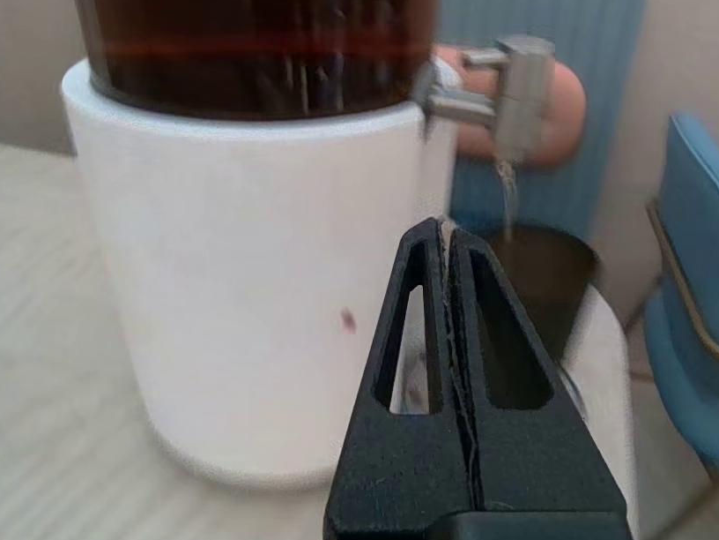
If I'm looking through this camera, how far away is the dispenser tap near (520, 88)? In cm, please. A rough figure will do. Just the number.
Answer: 28
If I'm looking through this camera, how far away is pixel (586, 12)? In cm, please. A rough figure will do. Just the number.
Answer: 111
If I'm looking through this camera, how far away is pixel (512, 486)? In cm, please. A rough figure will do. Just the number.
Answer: 7
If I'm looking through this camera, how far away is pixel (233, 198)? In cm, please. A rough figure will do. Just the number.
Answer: 27
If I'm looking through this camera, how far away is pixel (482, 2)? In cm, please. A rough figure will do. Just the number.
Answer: 117
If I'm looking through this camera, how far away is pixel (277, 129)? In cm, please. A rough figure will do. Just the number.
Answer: 26
